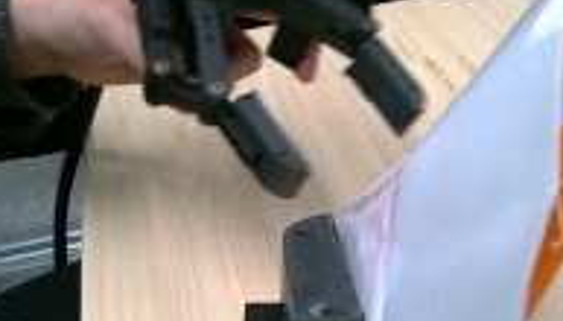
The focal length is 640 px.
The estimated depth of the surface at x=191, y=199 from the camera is 15 in.
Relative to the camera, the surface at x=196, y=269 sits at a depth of 13 in.
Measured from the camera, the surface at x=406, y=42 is 20 in away.
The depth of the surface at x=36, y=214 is 54 in.
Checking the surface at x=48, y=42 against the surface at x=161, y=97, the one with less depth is the surface at x=161, y=97.
